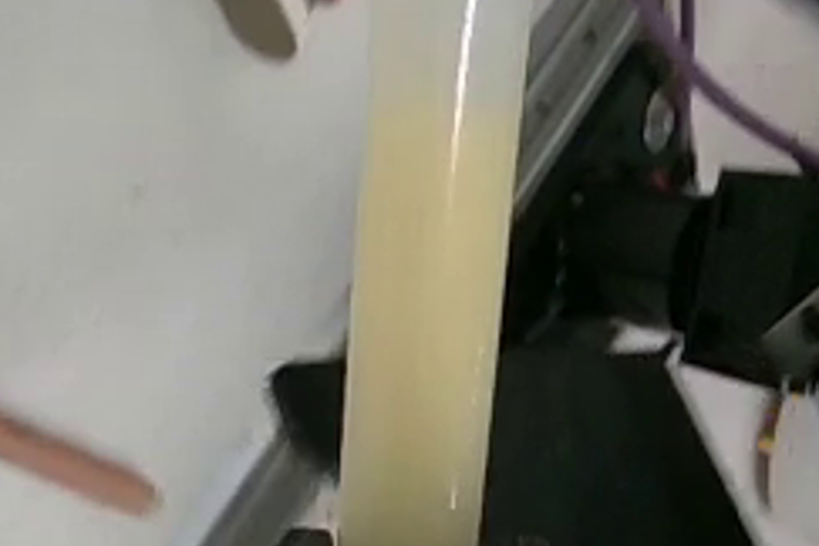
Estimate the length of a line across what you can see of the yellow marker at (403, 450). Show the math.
Real size ≈ 1.3 cm
Endpoints: (345, 447), (483, 456)
Apparent size = √((483 - 345)² + (456 - 447)²) = 138 px
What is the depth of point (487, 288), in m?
0.12
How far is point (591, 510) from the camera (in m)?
0.20
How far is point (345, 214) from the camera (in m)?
0.44
